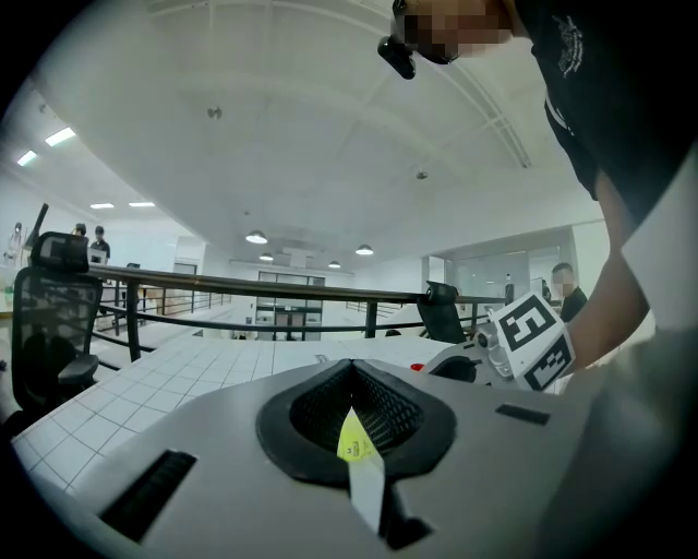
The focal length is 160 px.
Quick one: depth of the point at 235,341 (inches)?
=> 22.8
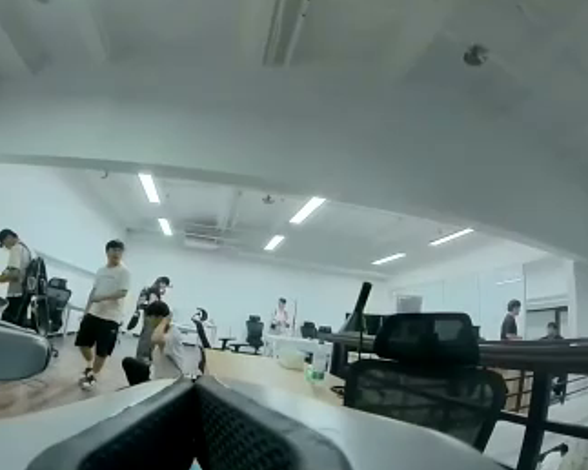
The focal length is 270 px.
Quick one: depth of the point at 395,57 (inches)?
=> 99.2
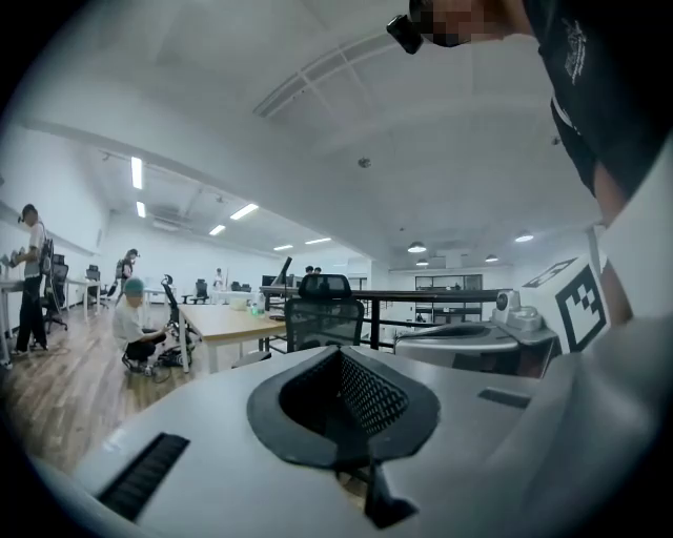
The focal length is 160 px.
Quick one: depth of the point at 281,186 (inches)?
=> 84.6
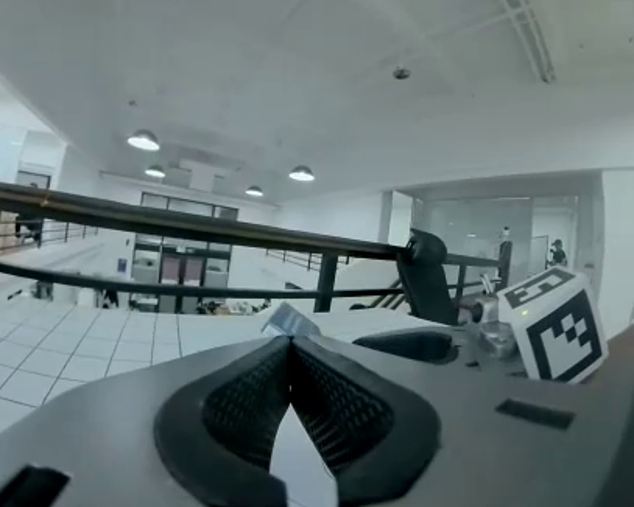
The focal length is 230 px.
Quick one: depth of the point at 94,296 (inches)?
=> 196.6
